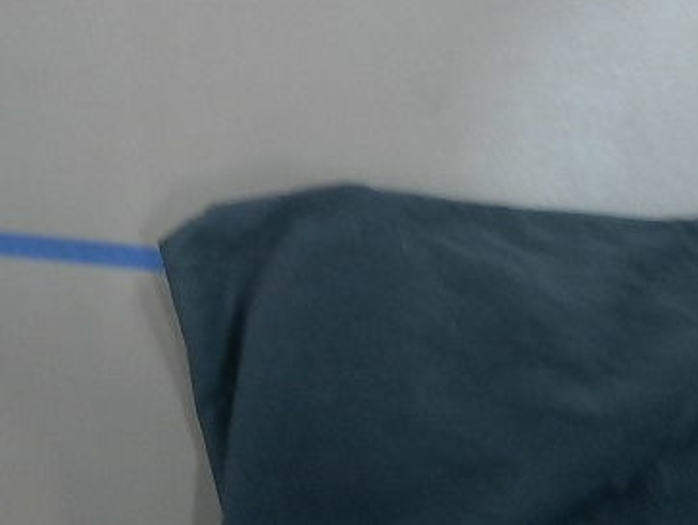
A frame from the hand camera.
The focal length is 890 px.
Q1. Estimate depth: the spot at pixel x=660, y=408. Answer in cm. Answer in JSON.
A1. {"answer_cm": 35.7}

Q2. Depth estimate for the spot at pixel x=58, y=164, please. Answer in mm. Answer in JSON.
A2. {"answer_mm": 366}

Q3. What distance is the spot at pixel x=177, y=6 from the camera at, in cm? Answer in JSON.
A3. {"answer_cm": 39.8}

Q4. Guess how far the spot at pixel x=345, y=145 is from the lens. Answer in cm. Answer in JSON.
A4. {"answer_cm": 38.7}

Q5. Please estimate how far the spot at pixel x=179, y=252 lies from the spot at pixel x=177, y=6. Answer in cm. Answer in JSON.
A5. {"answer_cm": 11.9}

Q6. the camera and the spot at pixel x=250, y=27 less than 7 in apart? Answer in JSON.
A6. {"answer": false}

